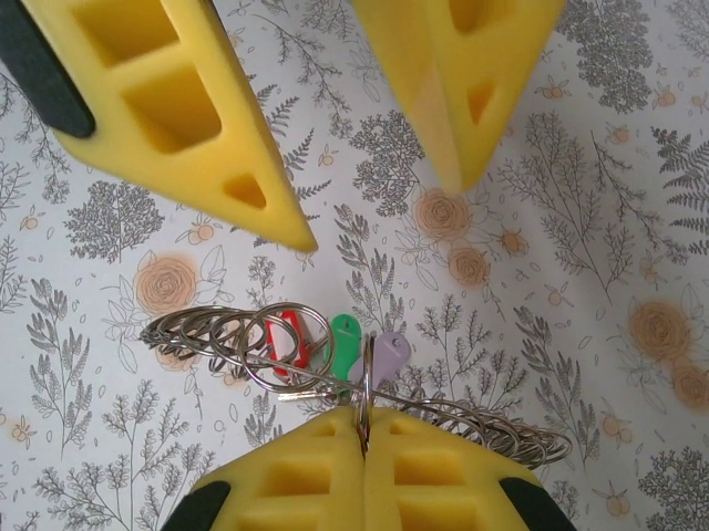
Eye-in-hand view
I want to know how far the lilac key near (388, 355) is from the camera.
Answer:
27.6cm
Ignoring left-right and up-down, how far ahead of the fingers along the tool axis is the red key near (288, 336)?
Answer:
16.2cm
How far does the hand need to go straight ahead to be even with the green key near (346, 332)?
Answer:
16.3cm
Compute the lateral displacement of the lilac key near (388, 355) from the center of the fingertips.
Answer:
2.0cm to the right
